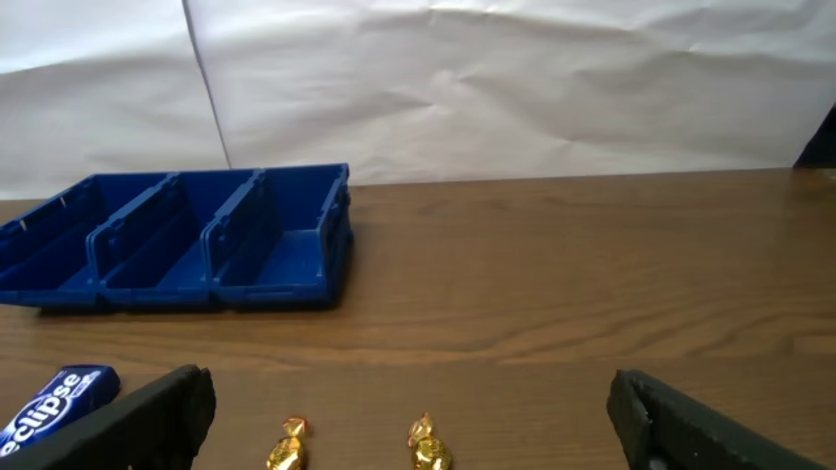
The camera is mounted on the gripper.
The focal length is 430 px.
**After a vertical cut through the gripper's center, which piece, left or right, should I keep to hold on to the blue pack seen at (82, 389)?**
Left

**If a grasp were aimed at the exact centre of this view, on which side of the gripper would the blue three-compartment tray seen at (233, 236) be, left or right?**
Left

